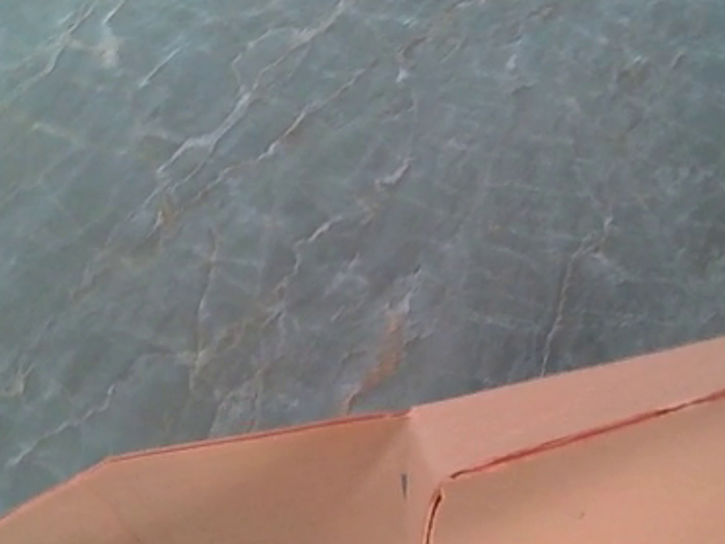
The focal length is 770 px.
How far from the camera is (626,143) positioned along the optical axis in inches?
9.92

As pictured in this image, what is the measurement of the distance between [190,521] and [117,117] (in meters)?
0.193

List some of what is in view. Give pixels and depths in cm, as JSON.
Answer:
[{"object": "paper box", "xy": [724, 523], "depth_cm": 16.5}]

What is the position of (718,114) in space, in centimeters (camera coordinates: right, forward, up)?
(11.9, 25.5, 5.2)

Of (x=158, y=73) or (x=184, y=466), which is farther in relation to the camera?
(x=158, y=73)

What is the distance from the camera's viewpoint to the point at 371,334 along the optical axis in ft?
0.736

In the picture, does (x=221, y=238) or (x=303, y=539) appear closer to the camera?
(x=303, y=539)

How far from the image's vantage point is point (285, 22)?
11.61 inches

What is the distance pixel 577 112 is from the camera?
260 millimetres

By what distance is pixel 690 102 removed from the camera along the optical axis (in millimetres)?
258

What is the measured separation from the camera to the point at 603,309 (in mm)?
221

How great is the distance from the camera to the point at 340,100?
0.272m

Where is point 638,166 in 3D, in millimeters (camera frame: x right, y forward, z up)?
(89, 247, 34)

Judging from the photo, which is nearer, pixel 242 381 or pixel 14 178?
pixel 242 381

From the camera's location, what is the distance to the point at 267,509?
0.395 feet

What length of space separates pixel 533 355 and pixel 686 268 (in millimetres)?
56

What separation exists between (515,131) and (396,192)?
4.6cm

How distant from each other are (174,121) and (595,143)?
0.143 metres
